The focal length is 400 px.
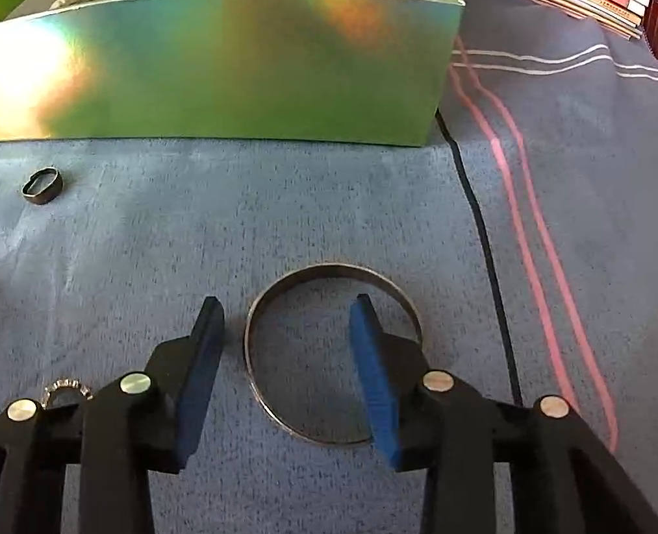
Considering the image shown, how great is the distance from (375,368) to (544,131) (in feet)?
0.543

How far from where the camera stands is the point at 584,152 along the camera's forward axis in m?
0.180

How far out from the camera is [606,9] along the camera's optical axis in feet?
0.843

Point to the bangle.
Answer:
(334, 356)

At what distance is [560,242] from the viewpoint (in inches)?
6.00

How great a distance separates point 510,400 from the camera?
0.397ft

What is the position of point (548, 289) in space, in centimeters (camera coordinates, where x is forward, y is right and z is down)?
(14.2, 8.7, 1.1)

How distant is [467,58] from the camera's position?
21.0 cm

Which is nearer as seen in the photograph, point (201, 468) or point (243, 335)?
point (201, 468)

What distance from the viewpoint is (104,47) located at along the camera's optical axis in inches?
4.60

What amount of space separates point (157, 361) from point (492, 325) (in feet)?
0.356

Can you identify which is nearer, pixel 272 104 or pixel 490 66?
pixel 272 104

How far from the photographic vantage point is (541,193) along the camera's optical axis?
0.163 meters

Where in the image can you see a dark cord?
(482, 237)

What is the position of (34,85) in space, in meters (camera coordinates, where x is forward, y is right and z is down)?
(0.127, -0.129, -0.076)

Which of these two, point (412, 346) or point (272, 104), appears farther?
point (272, 104)

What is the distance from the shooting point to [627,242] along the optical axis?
155mm

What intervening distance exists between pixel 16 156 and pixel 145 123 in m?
0.081

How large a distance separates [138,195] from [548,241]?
0.173 meters
